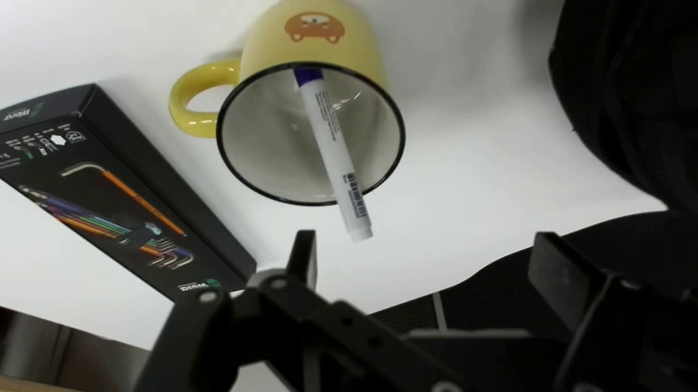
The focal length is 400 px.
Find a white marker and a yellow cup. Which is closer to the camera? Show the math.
White marker: pixel (333, 144), depth ≈ 22.8 cm
Yellow cup: pixel (267, 49), depth ≈ 19.1 cm
Compare the depths: 19.1 < 22.8
Answer: yellow cup
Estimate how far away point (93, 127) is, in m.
0.26
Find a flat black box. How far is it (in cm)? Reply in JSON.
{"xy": [120, 186], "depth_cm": 29.9}
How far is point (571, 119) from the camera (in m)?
0.24
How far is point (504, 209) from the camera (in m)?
0.40
